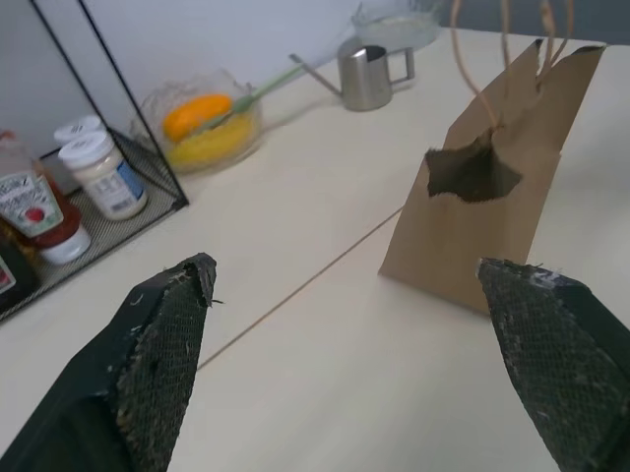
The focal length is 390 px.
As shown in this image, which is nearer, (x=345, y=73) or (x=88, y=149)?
(x=88, y=149)

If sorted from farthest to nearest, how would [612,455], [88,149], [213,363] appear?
[88,149] > [213,363] > [612,455]

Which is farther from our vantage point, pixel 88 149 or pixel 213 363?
pixel 88 149

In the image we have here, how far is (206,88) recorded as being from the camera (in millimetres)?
598

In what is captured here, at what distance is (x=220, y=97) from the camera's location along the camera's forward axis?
0.573 meters

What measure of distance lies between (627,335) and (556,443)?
2.5 cm

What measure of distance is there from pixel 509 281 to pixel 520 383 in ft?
0.072

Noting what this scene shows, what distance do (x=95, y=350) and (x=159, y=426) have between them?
18mm

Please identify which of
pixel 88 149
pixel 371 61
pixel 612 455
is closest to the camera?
pixel 612 455

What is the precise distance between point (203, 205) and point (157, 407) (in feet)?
1.404

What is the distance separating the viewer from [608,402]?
60 millimetres

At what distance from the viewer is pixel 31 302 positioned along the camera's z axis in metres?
0.412

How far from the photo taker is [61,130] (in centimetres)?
47.7

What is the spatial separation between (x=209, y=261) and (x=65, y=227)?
1.367 ft

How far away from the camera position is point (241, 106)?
52.2 cm

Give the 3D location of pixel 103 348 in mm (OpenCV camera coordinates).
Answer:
(-34, 18, 62)

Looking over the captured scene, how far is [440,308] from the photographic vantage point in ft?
0.966

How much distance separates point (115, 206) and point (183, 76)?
25.1 cm

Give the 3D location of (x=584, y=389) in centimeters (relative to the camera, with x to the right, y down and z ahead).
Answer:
(4.5, 2.6, 6.5)

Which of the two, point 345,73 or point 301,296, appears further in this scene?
point 345,73

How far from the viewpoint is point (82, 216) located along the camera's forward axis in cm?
46.0

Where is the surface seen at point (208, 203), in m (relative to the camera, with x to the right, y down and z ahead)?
(-0.132, -0.042, 0.476)

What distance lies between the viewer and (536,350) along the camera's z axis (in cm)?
7.7
